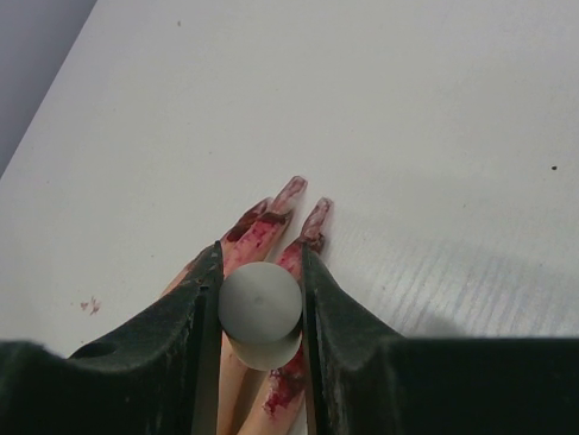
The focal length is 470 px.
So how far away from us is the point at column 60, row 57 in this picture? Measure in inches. 23.3 inches from the camera.
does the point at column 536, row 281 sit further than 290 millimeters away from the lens no
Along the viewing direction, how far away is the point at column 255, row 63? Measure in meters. 0.298 meters or so.
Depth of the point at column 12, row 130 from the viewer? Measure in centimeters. Around 58.1 centimeters.
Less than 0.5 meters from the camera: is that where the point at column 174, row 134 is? yes
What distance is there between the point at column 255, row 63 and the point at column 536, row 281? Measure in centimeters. ~21.4 centimeters
